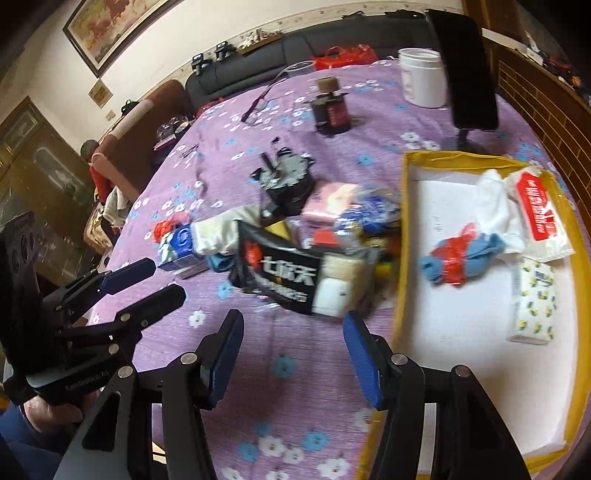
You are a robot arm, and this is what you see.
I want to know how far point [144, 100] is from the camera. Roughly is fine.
110 centimetres.
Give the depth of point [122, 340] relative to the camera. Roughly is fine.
10 centimetres.
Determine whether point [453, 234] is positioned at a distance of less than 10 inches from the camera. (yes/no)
Yes.
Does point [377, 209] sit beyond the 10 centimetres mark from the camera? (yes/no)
Yes.
